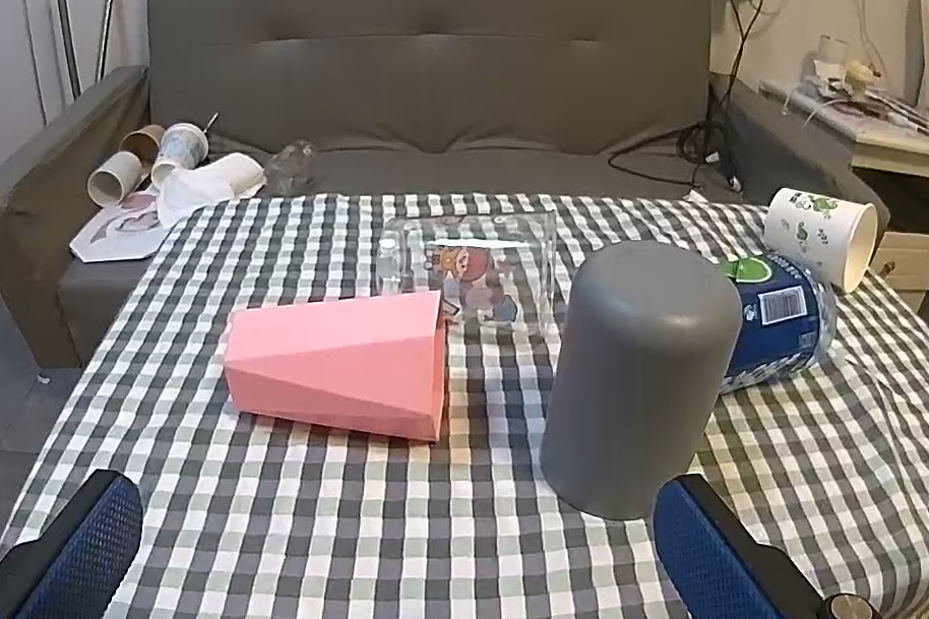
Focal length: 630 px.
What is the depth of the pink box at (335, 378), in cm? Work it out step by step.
Physical size ≈ 5.8 cm
Opposite edges: (335, 300), (335, 427)
Size in pixels = 427 − 300 = 127 px
Distance = focal length × physical size / size in pixels = 630 × 5.8 / 127 = 28.8 cm
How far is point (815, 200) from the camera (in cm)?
40.4
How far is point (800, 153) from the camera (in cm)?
88.8
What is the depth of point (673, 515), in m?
0.100
